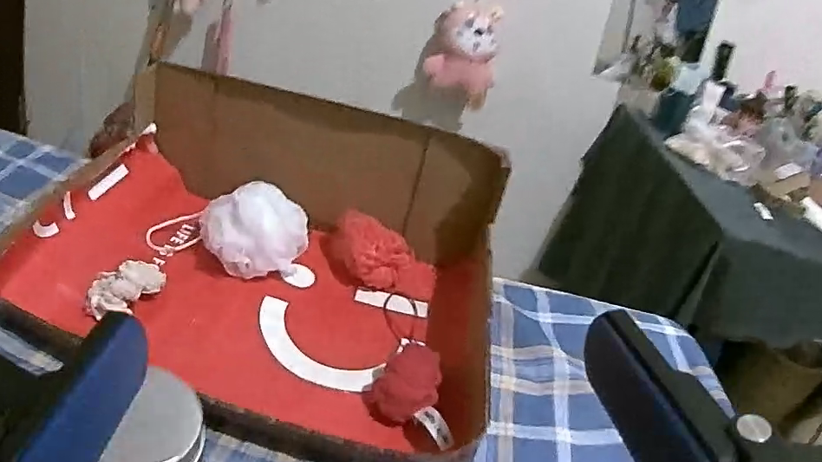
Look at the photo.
Input: Is the red plush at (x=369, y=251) too wide to grasp if the fingers open to 100 mm?
Output: No.
Input: Measured from the camera's view, what's the offset of the red plush at (x=369, y=251) from the cardboard box at (x=437, y=185) in left/right, up/down and forward/back?
Output: Left by 63 mm, down by 57 mm, back by 33 mm.
